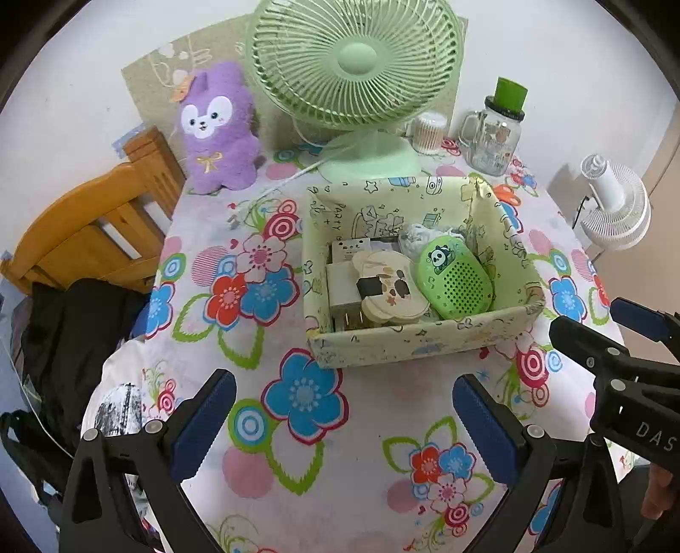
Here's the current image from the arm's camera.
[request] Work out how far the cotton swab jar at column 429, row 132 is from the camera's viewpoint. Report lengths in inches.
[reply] 14.6
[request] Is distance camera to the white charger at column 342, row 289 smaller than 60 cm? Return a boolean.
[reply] True
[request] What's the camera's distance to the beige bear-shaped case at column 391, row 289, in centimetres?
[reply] 22.2
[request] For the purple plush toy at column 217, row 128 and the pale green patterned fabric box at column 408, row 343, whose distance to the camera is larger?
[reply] purple plush toy
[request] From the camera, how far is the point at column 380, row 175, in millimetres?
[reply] 355
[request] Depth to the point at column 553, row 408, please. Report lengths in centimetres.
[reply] 21.0
